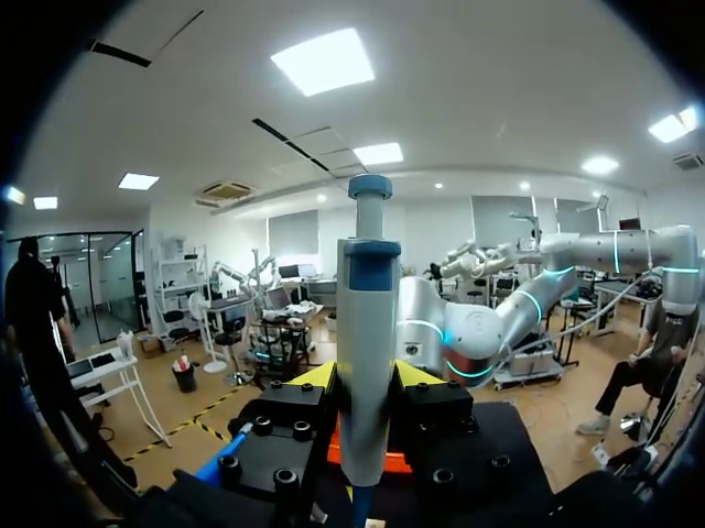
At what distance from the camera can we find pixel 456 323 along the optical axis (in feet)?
1.143

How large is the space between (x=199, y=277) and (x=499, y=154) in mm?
5677

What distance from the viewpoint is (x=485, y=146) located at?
2.409 meters

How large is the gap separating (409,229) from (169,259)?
5.053 m

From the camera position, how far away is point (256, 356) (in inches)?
100.48

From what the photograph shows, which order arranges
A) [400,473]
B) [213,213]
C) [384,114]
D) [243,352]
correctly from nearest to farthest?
[400,473]
[384,114]
[243,352]
[213,213]

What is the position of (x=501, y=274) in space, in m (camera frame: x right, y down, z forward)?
(2.852, -0.015, 4.209)

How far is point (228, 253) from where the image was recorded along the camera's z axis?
503.4 centimetres

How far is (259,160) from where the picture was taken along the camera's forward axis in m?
2.579

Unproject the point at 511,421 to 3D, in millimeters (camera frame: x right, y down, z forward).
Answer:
(442, 437, 487)

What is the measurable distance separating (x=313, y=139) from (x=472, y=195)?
3.795 m

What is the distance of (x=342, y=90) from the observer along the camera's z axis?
1.455 meters

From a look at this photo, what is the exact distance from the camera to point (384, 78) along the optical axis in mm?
1313

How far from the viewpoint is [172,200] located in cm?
314.5

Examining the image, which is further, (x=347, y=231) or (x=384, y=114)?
(x=347, y=231)

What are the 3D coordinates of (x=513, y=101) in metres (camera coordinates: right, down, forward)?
(1.364, -1.572, 1.329)

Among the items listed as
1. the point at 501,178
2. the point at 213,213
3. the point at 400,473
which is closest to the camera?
the point at 400,473

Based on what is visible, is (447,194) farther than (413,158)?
Yes

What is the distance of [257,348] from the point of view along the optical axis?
8.730ft

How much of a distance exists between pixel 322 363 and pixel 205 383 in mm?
1457

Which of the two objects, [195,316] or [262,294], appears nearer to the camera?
[195,316]

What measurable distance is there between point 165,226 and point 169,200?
542 mm

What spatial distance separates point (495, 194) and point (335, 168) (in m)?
3.547
